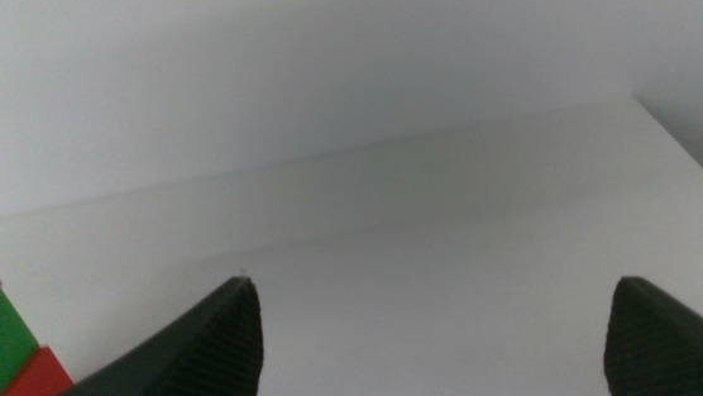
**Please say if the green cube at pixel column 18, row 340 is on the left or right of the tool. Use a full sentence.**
For alignment with the green cube at pixel column 18, row 340, the direction of travel is left.

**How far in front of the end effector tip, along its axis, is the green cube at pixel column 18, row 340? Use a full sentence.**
Measured along the approach axis, the fingertips are short of the green cube at pixel column 18, row 340 by 0.174 m.

